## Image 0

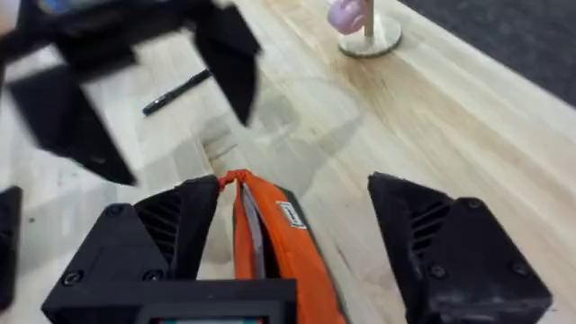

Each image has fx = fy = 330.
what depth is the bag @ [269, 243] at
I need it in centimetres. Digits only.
27.1
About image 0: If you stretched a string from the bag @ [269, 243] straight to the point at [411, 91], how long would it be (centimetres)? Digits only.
29.9
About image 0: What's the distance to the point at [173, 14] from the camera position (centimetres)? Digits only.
25.3
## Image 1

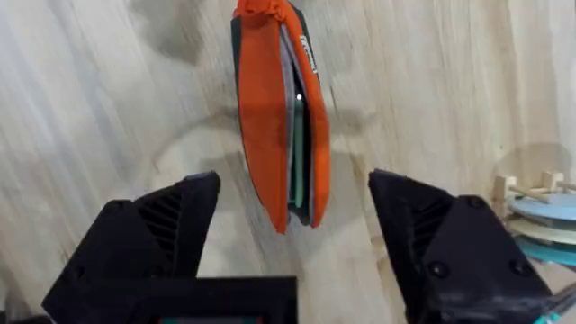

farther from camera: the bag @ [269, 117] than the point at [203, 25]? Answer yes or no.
no
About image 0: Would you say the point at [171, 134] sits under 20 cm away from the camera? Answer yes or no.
no
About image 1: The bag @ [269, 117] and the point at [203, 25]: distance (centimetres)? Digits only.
13.2
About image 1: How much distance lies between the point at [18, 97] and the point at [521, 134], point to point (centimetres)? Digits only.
57.1
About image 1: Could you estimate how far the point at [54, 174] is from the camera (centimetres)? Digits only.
34.6
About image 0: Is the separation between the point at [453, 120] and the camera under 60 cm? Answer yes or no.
yes
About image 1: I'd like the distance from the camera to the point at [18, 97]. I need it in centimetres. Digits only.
32.8
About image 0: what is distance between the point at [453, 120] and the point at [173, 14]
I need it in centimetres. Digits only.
33.3
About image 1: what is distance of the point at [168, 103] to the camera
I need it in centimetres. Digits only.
35.0
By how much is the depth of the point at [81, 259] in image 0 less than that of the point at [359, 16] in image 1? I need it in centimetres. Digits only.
24.6
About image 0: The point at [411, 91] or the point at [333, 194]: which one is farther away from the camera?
point at [411, 91]
